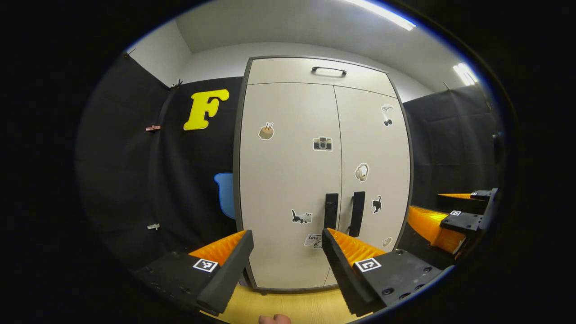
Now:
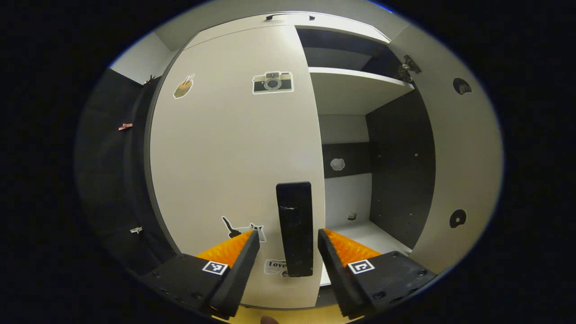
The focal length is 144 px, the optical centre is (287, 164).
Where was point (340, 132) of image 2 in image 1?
hidden
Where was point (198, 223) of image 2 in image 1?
[274, 214]
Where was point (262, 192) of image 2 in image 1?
[314, 197]
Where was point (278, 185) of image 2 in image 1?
[326, 194]
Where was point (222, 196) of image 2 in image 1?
[294, 198]
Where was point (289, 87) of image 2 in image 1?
[330, 148]
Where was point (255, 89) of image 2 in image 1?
[314, 147]
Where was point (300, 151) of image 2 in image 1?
[332, 180]
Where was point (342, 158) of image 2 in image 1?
hidden
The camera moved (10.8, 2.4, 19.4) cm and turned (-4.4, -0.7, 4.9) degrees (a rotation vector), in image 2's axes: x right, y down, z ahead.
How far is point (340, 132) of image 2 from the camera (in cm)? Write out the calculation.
Match in image 1: hidden, so can't triangulate
Estimated depth: about 47.5 cm
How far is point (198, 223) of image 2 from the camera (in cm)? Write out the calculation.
Match in image 1: (274, 214)
Lens distortion: too large to triangulate
Estimated depth: about 16.0 cm
